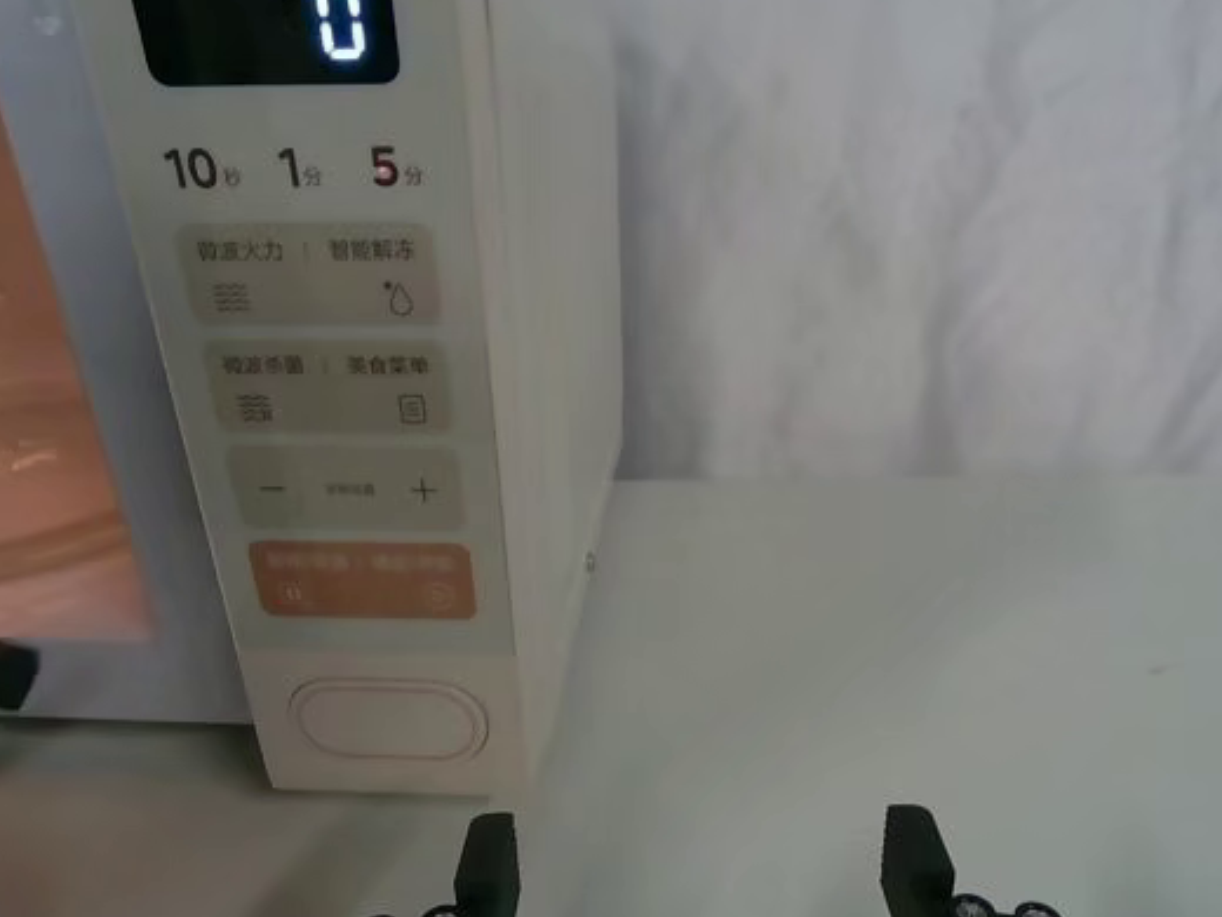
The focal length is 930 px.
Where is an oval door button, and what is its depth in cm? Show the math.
Location: (388, 718)
Edge pixels: (292, 714), (486, 724)
Apparent span = sqrt((486 - 292)**2 + (724 - 714)**2) = 194 px
Actual span ~ 5.6 cm
Depth = focal length * actual span / apparent span = 930 * 5.6 / 194 = 26.8 cm
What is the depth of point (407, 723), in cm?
26.4
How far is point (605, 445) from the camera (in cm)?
41.8
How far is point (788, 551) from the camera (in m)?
0.44
